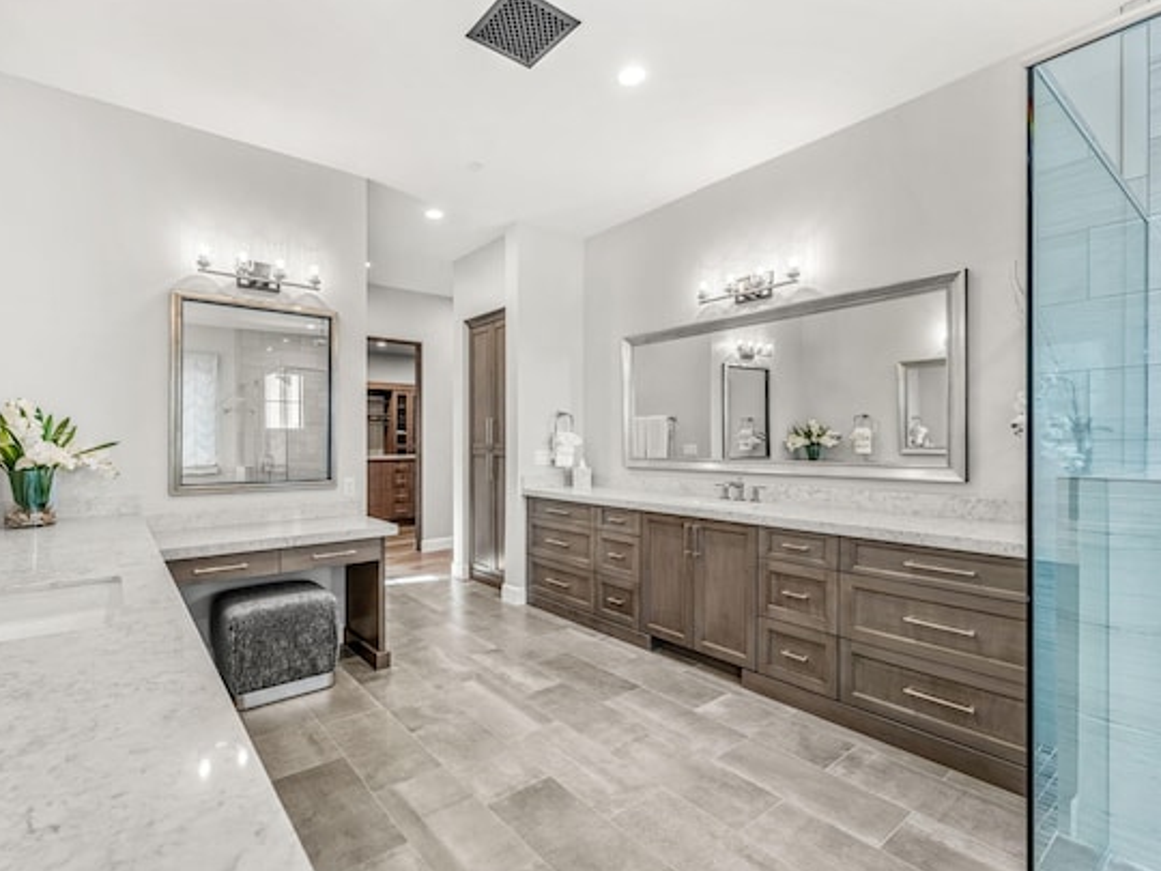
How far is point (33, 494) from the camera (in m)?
2.48
